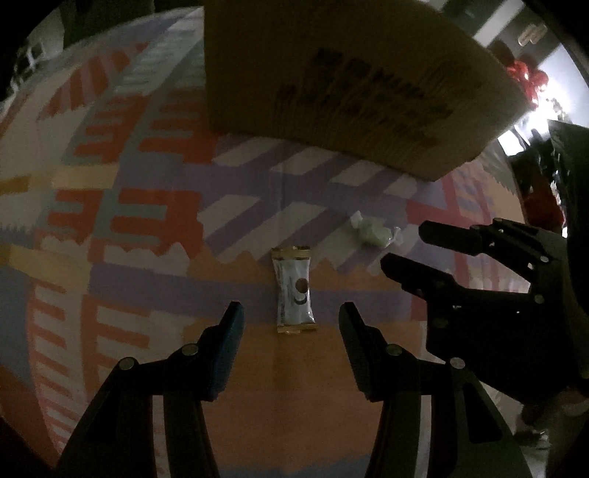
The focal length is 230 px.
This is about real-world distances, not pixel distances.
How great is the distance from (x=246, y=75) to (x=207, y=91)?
34 millimetres

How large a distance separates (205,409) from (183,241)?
0.12 m

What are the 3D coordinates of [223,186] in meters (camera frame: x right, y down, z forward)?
(-0.051, -0.048, 0.159)

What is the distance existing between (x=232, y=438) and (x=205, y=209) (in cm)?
17.0

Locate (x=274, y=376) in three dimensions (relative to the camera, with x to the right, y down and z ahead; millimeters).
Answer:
(-11, 85, 136)

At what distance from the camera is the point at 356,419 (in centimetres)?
13.7

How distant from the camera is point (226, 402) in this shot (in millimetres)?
124

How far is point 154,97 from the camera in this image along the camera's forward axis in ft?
0.54

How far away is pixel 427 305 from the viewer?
0.10 m

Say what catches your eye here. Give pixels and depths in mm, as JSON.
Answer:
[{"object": "table", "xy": [122, 228], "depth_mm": 135}, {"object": "white bar", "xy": [295, 291], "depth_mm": 142}]

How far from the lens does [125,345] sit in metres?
0.12

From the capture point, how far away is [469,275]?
19.4 centimetres

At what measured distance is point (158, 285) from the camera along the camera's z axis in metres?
0.13

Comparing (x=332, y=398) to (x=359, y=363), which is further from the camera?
(x=332, y=398)

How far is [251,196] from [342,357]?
0.444ft

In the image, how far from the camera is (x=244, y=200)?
0.523 feet

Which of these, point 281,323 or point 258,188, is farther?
point 258,188

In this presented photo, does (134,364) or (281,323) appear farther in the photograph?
(281,323)
